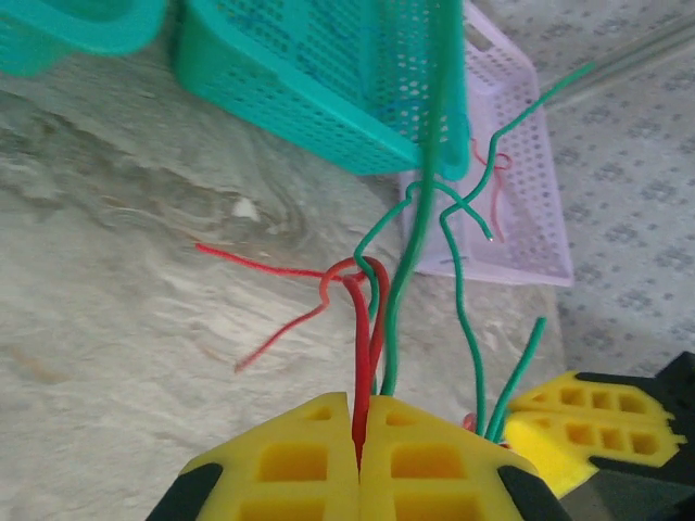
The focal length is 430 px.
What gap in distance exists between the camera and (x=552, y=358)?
2.158 ft

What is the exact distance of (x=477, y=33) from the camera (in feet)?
1.801

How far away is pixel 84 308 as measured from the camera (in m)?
0.243

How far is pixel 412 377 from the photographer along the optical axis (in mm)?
425

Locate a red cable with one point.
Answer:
(362, 359)

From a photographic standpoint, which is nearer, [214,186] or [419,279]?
[214,186]

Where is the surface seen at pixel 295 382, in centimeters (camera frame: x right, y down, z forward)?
(-4.4, 9.4, 33.1)

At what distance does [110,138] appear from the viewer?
272 millimetres

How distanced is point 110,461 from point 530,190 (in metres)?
0.578

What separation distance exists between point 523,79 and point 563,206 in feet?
0.917

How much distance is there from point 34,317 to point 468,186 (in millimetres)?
498

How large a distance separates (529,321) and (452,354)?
0.212 m

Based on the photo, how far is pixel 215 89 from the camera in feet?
0.980

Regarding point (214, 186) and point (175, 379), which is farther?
point (214, 186)

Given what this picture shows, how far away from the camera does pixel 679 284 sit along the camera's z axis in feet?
2.151

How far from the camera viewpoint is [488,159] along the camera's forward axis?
625mm

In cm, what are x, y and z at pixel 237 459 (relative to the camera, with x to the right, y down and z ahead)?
(-1.8, 3.1, 6.5)

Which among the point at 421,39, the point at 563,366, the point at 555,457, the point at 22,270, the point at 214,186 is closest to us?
the point at 555,457
